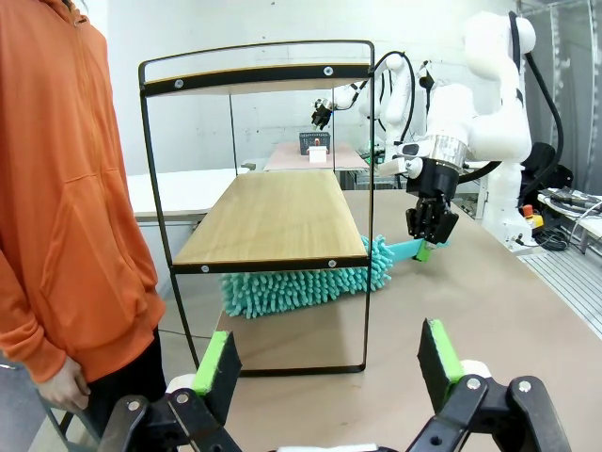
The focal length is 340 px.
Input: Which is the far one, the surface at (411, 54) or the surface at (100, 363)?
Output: surface at (411, 54)
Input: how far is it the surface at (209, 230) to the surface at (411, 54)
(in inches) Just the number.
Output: 129.4
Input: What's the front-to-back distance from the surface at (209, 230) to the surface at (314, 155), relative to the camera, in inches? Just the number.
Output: 62.8
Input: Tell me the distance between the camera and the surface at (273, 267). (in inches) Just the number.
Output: 13.2
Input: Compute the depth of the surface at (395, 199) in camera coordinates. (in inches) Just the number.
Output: 40.4
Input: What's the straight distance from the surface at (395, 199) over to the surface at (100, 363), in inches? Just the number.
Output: 35.4
